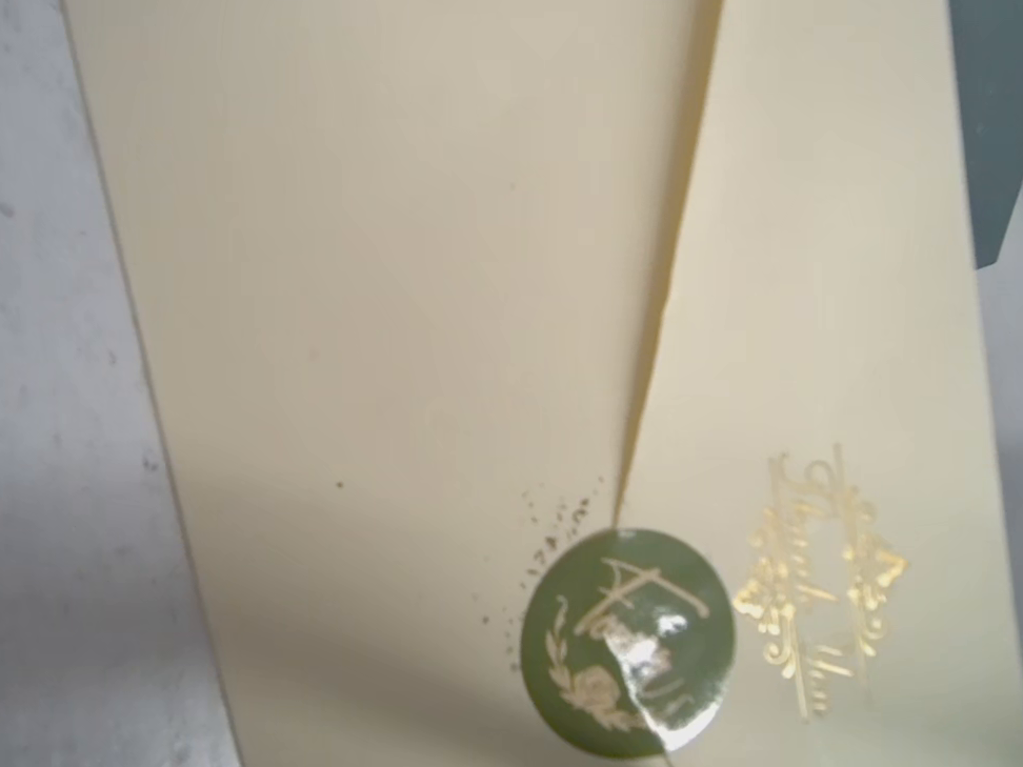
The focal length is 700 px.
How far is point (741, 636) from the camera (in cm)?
9.8
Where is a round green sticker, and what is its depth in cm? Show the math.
Position in the image: (625, 643)
Opposite edges: (591, 753), (664, 532)
Span in the image = sqrt((664 - 591)^2 + (753 - 532)^2) = 233 px
True span ≈ 3.1 cm
Depth = focal length * true span / span in the image = 700 * 3.1 / 233 = 9.3 cm
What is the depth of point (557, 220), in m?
0.094
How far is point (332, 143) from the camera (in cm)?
9.1
